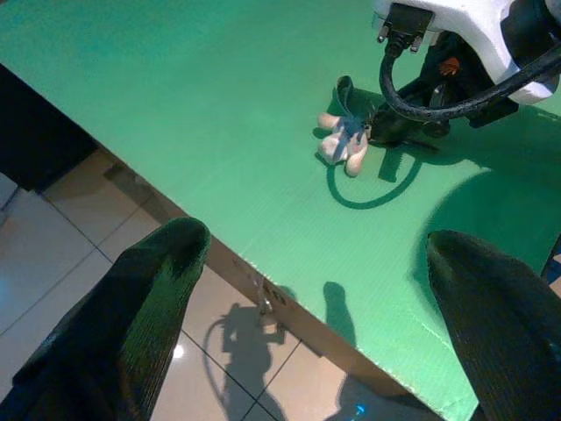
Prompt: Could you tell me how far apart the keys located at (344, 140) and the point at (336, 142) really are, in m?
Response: 0.007 meters

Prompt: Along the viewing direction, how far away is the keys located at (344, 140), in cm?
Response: 26.4 centimeters

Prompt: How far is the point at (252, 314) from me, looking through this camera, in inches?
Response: 29.3 inches

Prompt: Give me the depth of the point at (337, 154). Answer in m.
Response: 0.261 meters

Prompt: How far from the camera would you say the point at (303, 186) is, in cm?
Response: 25.8 centimeters

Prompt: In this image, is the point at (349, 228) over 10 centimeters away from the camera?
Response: yes

